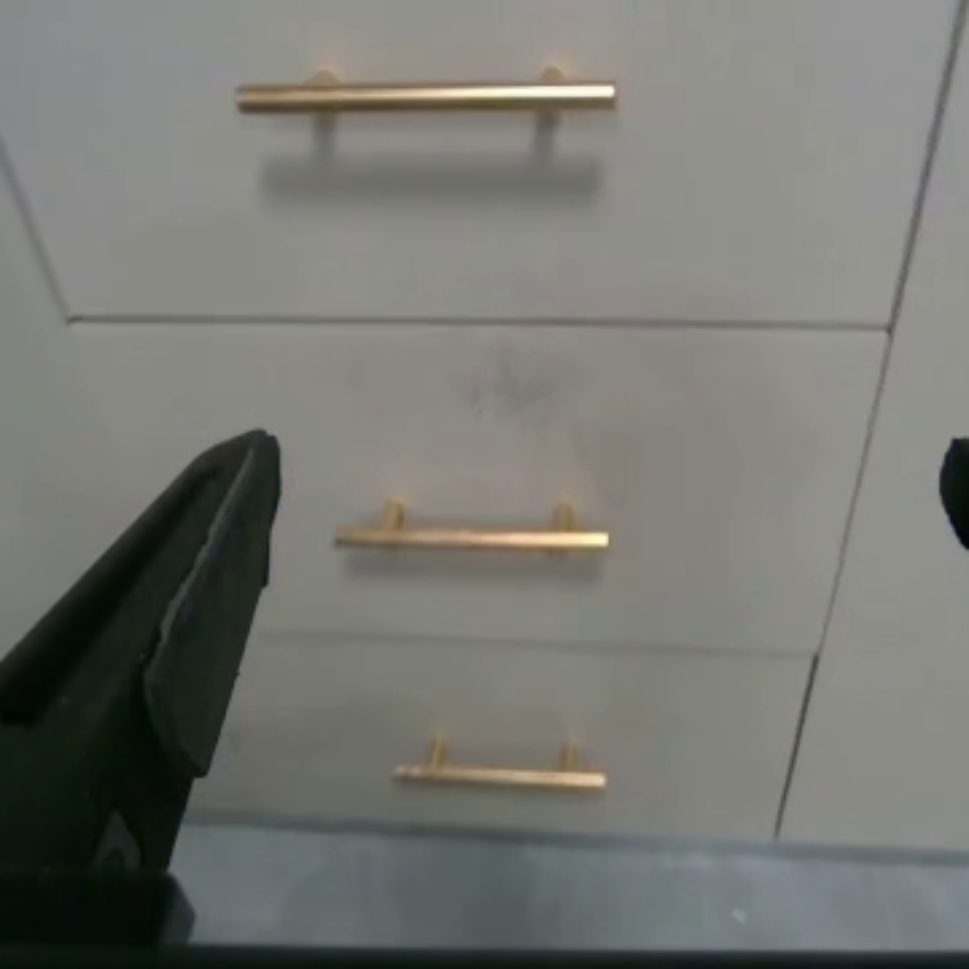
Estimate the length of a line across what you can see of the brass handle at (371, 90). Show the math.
Physical size ≈ 14.5 cm
Edges: (238, 90), (615, 90)
Size in the image = 615 − 238 = 377 px
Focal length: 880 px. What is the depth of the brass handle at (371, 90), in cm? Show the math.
Depth = focal length × physical size / size in the image = 880 × 14.5 / 377 = 33.8 cm
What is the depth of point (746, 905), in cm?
74.8
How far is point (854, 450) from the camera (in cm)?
46.6
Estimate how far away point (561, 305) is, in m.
0.418
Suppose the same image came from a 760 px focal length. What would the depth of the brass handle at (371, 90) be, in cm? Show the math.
Depth = focal length × physical size / size in the image = 760 × 14.5 / 377 = 29.2 cm
